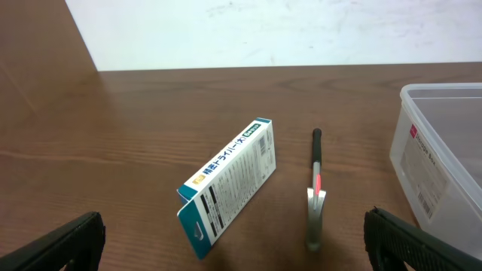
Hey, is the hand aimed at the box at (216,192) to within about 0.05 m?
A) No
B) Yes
A) No
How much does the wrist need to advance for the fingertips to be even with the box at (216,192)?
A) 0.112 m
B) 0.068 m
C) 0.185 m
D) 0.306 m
A) 0.112 m
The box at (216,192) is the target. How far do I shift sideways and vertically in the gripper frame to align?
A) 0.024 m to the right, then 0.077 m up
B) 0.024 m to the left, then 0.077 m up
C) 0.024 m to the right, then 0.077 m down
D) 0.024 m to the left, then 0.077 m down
D) 0.024 m to the left, then 0.077 m down
